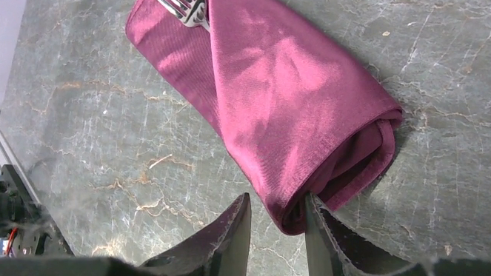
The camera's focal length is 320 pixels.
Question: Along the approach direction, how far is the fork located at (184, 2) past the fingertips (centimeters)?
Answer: About 16.4 cm

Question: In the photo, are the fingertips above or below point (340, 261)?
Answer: Above

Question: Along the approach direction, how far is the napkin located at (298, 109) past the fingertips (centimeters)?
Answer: About 4.7 cm

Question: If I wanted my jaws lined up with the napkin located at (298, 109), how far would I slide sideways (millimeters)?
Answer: 11 mm right

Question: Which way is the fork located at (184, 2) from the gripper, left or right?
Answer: Left

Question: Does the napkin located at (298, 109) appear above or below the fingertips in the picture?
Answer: Above

